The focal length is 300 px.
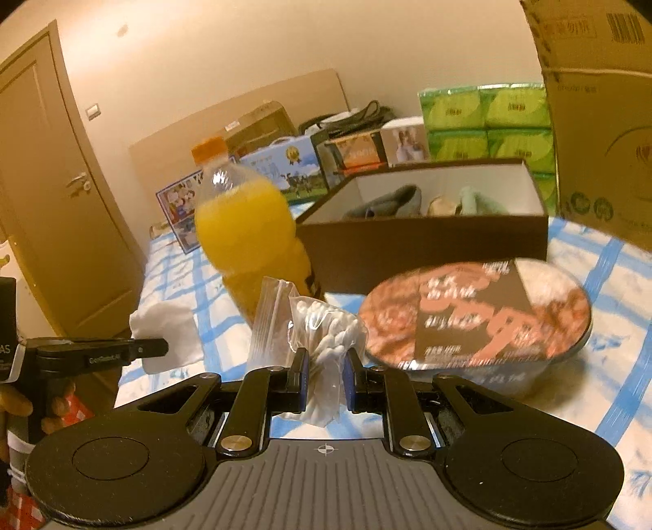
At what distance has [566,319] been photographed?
17.9 centimetres

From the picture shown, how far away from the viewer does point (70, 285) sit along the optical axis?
1.428 m

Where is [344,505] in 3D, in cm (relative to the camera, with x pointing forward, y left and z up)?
(4.1, -0.3, -3.7)

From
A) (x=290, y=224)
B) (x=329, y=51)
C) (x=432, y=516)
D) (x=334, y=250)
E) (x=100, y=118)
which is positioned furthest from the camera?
(x=329, y=51)

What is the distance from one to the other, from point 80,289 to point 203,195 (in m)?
1.883

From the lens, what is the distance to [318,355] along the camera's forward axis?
0.133 meters

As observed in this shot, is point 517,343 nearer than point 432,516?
No

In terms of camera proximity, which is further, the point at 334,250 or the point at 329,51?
the point at 329,51

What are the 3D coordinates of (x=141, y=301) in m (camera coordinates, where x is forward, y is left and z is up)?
(0.710, 0.489, -0.054)

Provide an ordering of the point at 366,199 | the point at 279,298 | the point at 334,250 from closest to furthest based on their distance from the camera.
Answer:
the point at 279,298, the point at 334,250, the point at 366,199

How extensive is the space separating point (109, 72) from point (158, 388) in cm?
181.5

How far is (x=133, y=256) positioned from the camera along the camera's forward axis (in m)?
1.566

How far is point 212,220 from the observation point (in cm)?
23.9

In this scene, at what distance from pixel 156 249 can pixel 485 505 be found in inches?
50.68

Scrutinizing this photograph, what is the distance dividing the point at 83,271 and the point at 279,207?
6.161 feet

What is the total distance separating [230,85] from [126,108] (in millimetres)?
627

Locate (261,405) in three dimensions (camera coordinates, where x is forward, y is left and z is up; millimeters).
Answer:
(72, 16, -31)

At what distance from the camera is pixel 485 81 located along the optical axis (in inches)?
33.33

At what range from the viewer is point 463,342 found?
20.3 cm

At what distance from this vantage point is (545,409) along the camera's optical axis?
0.659 ft

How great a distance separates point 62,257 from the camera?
1355 mm

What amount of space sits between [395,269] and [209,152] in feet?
0.839

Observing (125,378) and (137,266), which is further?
(137,266)
